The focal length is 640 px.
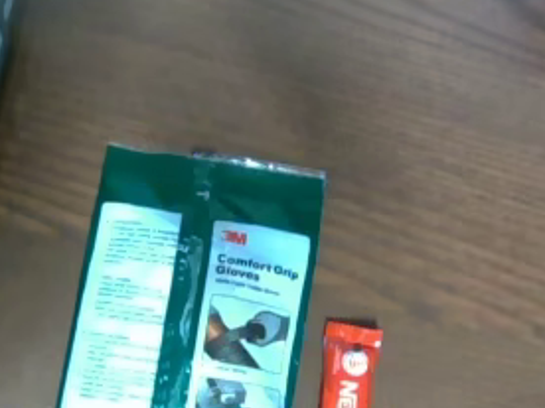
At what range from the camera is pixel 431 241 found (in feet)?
1.363

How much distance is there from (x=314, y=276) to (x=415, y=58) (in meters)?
0.172

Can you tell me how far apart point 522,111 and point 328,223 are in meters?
0.160

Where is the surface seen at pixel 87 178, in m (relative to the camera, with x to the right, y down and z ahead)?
(-0.116, -0.016, 0.396)

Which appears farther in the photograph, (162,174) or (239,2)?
(239,2)

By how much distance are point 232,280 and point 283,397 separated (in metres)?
0.073

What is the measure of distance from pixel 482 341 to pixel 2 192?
0.309 m

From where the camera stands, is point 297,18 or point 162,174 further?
point 297,18

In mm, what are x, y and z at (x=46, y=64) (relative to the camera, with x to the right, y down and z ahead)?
(-149, -92, 417)

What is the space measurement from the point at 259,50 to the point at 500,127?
0.557 ft

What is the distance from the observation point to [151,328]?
359mm

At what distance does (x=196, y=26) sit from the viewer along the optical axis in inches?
17.39

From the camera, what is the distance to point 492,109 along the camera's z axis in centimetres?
45.3

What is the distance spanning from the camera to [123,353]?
0.353 meters

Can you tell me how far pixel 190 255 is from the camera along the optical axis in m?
0.376

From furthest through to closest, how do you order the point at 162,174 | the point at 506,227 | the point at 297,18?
the point at 297,18, the point at 506,227, the point at 162,174

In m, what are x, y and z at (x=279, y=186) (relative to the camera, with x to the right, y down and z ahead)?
(0.003, -0.010, 0.408)

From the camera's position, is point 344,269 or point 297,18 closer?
point 344,269

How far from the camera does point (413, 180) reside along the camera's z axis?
0.428 m

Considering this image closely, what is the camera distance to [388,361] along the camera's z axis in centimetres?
38.6

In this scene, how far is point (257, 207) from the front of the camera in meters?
0.398

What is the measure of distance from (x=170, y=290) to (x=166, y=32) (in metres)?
0.180

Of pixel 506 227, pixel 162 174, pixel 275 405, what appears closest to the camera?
pixel 275 405
